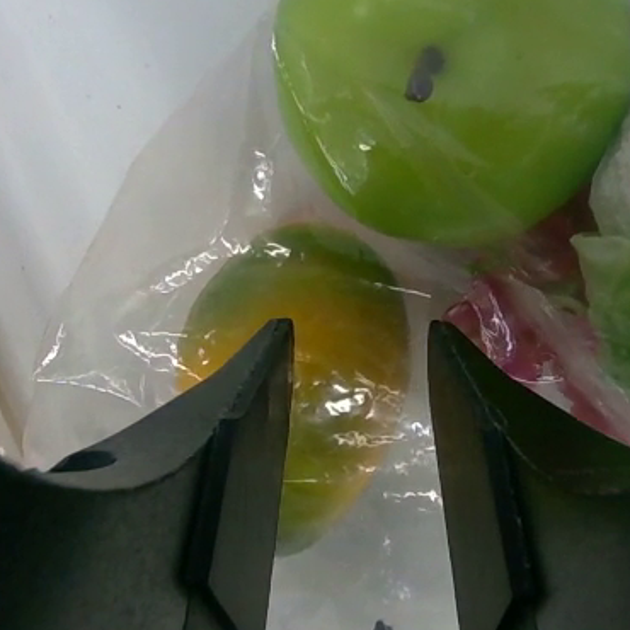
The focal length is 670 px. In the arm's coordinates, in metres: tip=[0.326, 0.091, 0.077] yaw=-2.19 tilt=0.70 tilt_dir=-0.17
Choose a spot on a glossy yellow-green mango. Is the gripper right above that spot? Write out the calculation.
Glossy yellow-green mango: at (315, 276)
Spot straight below the gripper: (411, 284)
Offset right in the image ≈ -0.024 m
Offset up in the image ≈ 0.004 m
Image right, in the arm's axes = (cos(yaw), sin(yaw)) = (cos(-2.19), sin(-2.19)) = (-0.580, -0.814)
Image up, in the arm's axes = (-sin(yaw), cos(yaw)) = (0.814, -0.580)
Move = offset right * image right + offset up * image up = -0.024 * (-0.580, -0.814) + 0.004 * (0.814, -0.580) = (0.017, 0.017) m
New position = tip + move = (0.326, 0.091) + (0.017, 0.017) = (0.343, 0.108) m
Distance to move = sqrt(0.017^2 + 0.017^2) = 0.024 m
Lined up (within 0.02 m)? 0.024 >= 0.02, so no
